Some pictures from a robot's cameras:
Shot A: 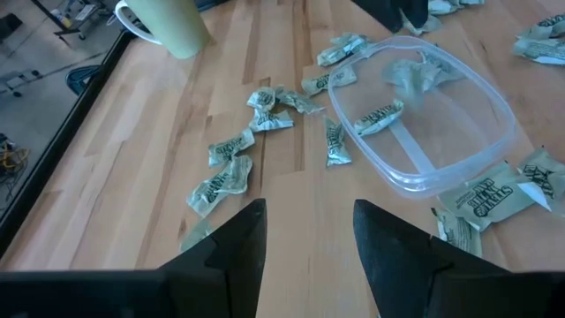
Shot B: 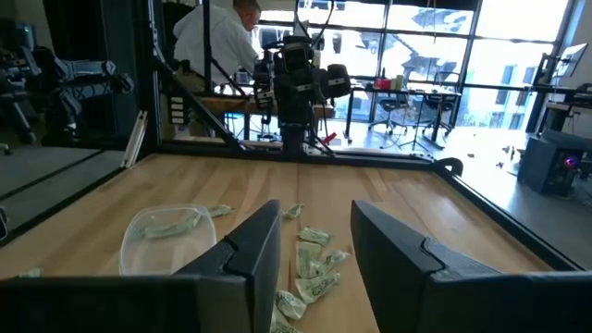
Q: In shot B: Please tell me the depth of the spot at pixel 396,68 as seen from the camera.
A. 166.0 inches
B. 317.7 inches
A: A.
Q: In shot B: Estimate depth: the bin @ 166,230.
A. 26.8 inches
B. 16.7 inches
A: B.
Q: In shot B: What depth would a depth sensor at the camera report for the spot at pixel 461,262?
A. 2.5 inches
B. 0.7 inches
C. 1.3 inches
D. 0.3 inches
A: A.
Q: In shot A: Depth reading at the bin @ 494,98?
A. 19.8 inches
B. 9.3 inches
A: B.
